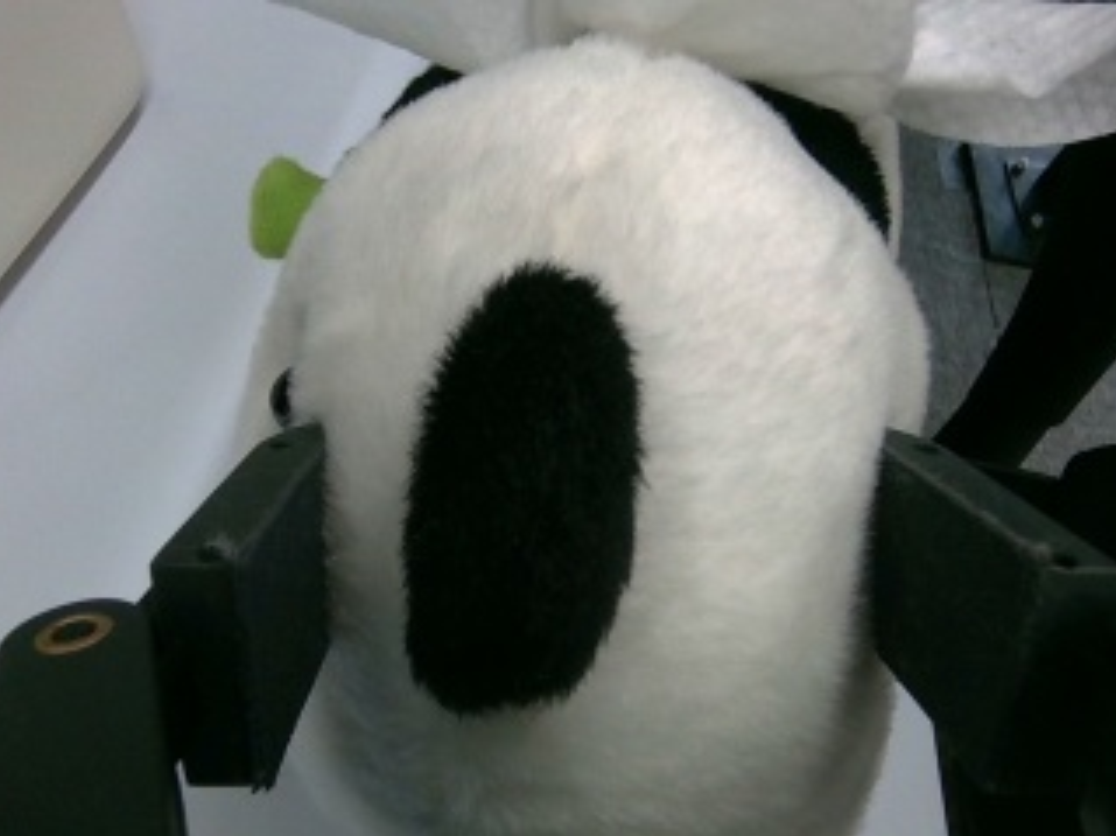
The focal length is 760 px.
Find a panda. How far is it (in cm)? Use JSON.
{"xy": [592, 341], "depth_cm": 8.0}
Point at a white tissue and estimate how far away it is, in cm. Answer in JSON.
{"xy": [991, 71], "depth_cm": 11.9}
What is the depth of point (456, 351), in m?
0.08
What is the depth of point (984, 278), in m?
1.16
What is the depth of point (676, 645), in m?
0.08
